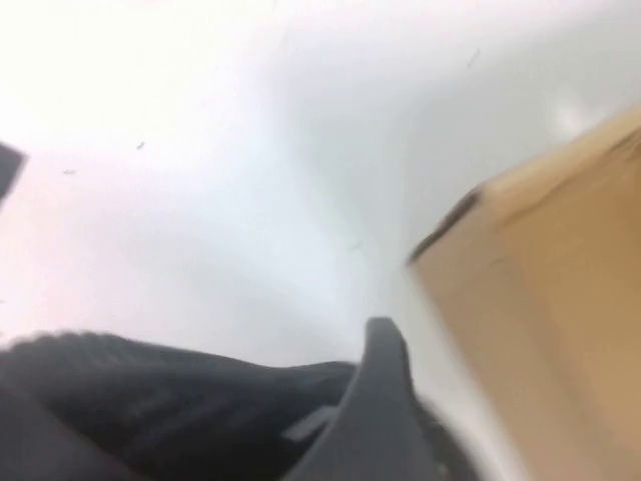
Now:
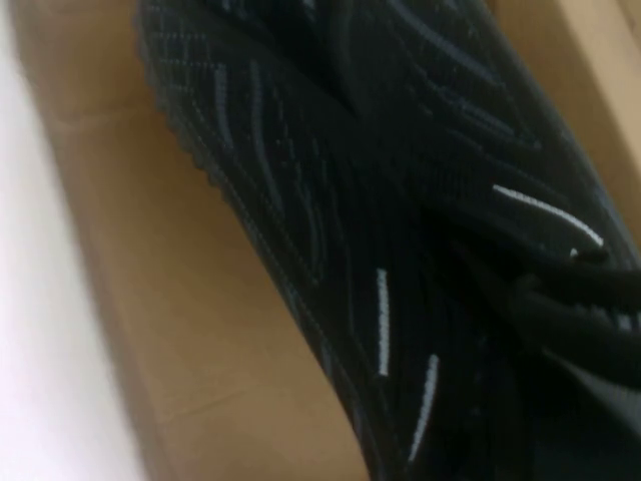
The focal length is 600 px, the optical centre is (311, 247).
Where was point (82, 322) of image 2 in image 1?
[472, 410]
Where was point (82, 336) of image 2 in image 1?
[475, 420]
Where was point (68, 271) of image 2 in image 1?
[452, 374]
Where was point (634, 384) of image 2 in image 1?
on the gripper
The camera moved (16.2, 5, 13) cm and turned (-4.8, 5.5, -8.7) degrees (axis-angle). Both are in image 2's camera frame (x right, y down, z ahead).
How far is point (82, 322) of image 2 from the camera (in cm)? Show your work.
In image 1: (472, 410)
Lens distortion: small
With the camera's turn undone = (472, 410) rotated by (4.8, -5.5, 8.7) degrees = (388, 372)
Disparity in x = 388 - 82 = 306 px
Pixels from centre = 388 - 311 = 77 px
Depth = (focal length * move right - pixels from centre * move ahead) / disparity = (600 * 16.2 - 77 * 13) / 306 = (9720 - 1001) / 306 = 8719 / 306 = 28.5 cm
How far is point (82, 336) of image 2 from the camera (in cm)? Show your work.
In image 1: (475, 420)
Lens distortion: small
With the camera's turn undone = (475, 420) rotated by (4.8, -5.5, 8.7) degrees = (389, 382)
Disparity in x = 389 - 82 = 307 px
Pixels from centre = 389 - 311 = 78 px
Depth = (focal length * move right - pixels from centre * move ahead) / disparity = (600 * 16.2 - 78 * 13) / 307 = (9720 - 1014) / 307 = 8706 / 307 = 28.4 cm
